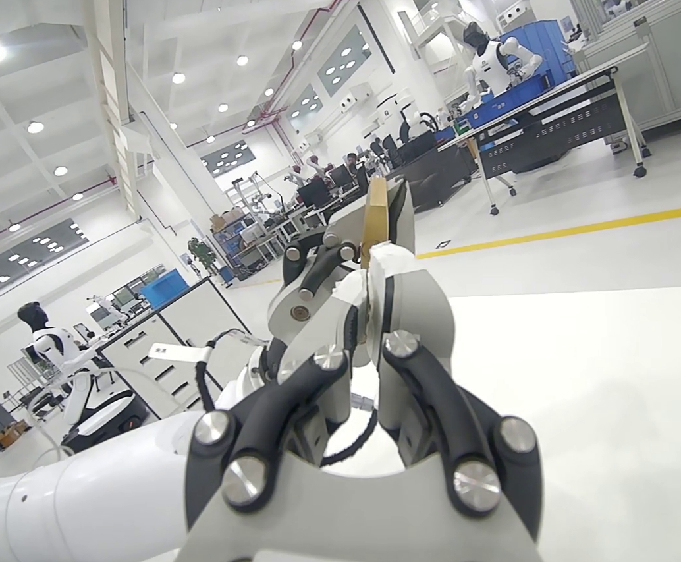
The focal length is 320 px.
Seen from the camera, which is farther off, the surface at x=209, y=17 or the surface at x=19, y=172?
the surface at x=19, y=172
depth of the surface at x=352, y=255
~19 cm
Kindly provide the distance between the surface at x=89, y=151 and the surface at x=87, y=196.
~118 cm
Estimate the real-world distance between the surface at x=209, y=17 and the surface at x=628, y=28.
~428 cm
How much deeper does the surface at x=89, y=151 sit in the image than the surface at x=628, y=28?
~304 cm
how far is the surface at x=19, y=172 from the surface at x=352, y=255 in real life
~631 cm
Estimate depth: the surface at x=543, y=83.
~205 cm
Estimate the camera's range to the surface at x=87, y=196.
~562 cm
